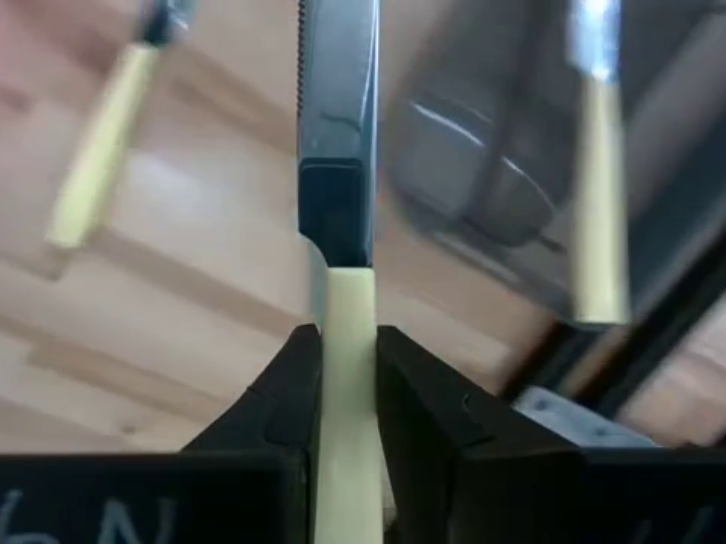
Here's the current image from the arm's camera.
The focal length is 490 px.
Input: Set the gripper width for the pale yellow handle at 103,145: how wide is it in m? No need to be exact.
Output: 0.02 m
Input: Measure longest side of the pale yellow handle at 103,145. Measure in m. No need to be exact.
Output: 0.11 m
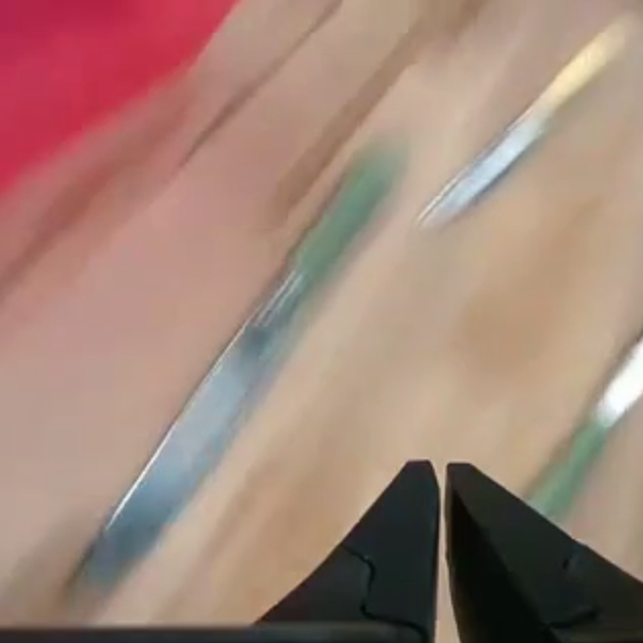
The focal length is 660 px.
Input: Set the gripper width for the knife at 227,394: how wide is it in m? No need to be exact.
Output: 0.02 m
